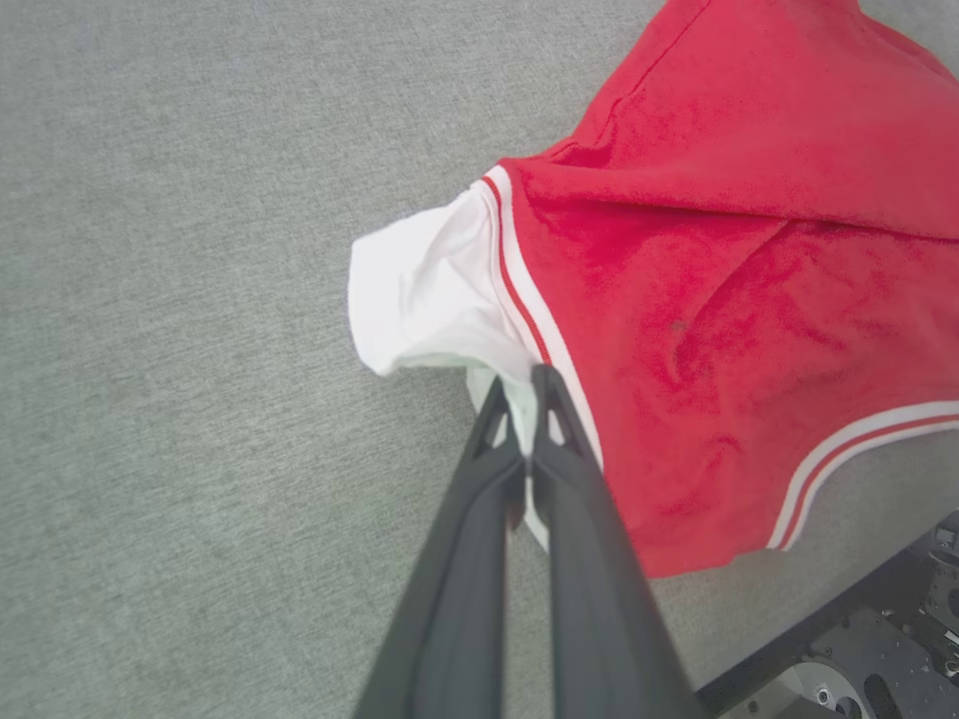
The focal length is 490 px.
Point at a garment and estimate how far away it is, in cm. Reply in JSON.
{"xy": [764, 299], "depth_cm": 22.4}
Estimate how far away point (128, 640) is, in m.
0.15
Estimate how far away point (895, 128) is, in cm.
25.9
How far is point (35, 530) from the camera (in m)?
0.15
